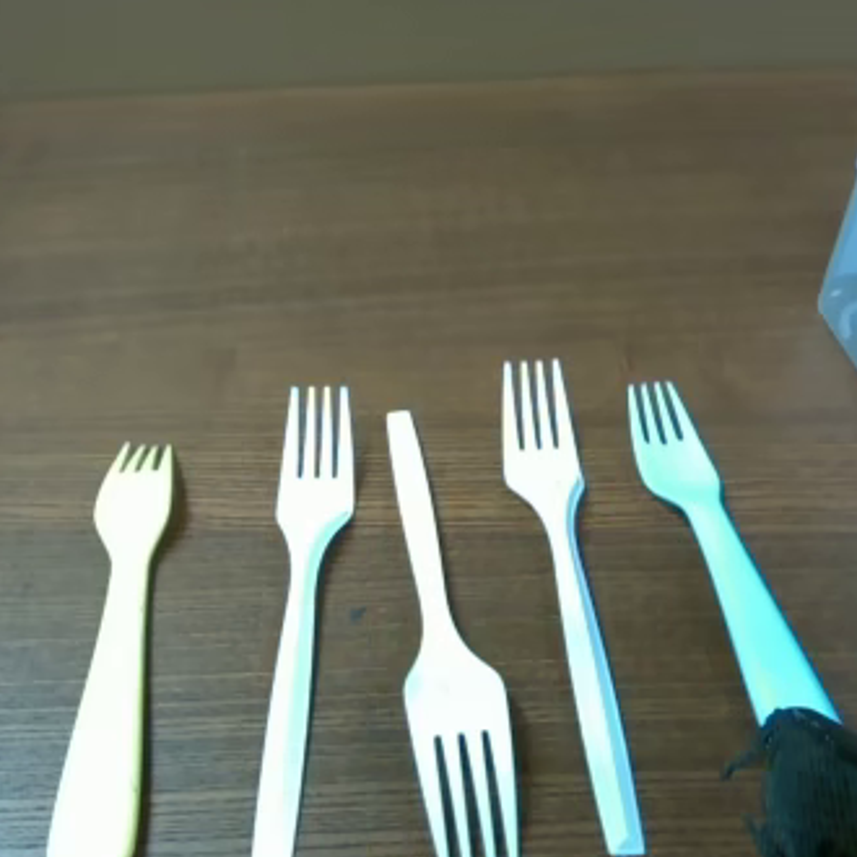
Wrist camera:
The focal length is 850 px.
Sweeping sideways from the photo's centre, which direction gets you to the edge without ever passing the pale utensil handle near (777,673), left or right?
left

To push the pale utensil handle near (777,673) toward the gripper, which side of it should your hand go on, right or left, as seen from the camera?
right

